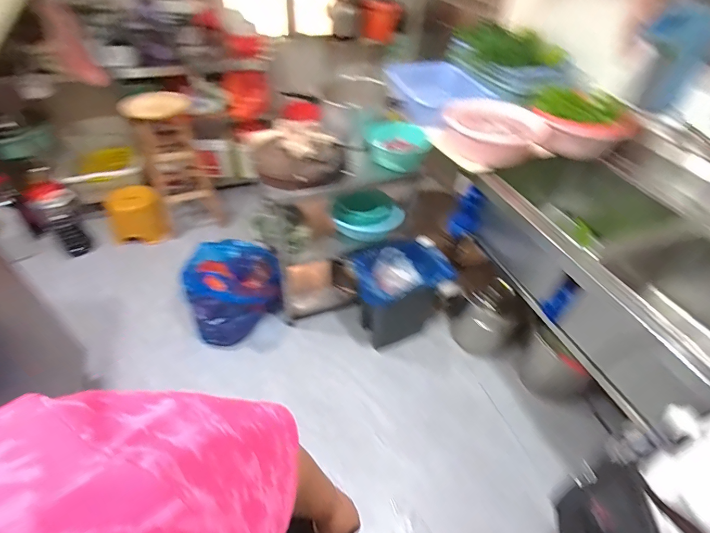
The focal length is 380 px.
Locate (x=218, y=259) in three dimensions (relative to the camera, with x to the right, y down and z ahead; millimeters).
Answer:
(-635, -30, 1756)

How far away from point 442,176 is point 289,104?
1.131m

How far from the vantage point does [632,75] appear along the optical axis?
4.252 ft

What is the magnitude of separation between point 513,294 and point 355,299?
67.7 centimetres

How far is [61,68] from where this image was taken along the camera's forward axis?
5.467 ft

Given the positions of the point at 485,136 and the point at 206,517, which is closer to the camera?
the point at 206,517

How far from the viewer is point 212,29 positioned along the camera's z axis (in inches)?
79.24

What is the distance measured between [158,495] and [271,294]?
1.542 m

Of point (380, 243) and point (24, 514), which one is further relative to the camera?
point (380, 243)

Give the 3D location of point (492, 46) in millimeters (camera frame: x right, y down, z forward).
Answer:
(538, -864, 1481)

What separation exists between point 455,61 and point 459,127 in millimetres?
449

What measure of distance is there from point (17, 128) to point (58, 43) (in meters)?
0.527

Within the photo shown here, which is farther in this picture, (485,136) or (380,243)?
(380,243)

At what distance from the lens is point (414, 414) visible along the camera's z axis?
156.3 centimetres

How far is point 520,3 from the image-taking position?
5.681ft

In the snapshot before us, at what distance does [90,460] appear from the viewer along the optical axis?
17.0 cm

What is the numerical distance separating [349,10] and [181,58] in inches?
43.56

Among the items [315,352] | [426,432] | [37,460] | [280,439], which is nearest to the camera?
[37,460]

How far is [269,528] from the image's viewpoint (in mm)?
258

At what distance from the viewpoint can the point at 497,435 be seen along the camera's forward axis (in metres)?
1.417

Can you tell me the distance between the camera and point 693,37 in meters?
1.120

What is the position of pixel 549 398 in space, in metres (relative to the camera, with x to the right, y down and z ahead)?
(0.753, 0.510, 1.460)

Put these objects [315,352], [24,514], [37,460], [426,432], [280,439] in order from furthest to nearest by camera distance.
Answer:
1. [315,352]
2. [426,432]
3. [280,439]
4. [37,460]
5. [24,514]
